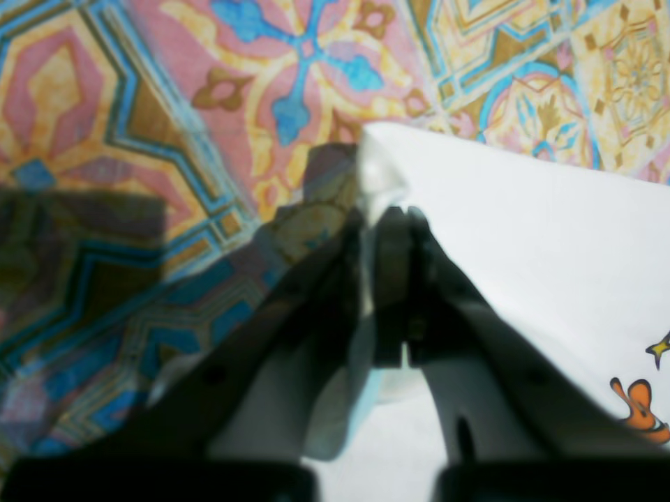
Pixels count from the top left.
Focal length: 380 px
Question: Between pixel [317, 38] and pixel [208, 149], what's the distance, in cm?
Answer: Around 5.5cm, point to point.

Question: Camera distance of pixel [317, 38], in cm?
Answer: It's roughly 13.7cm from the lens.

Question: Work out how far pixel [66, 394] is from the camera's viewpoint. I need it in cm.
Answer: Around 12.2cm.

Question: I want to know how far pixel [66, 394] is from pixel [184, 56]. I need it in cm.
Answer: Estimated: 10.8cm.

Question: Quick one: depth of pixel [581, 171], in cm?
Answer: It's 17.8cm away.

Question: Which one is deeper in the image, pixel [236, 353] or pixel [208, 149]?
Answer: Pixel [208, 149] is the farther one.

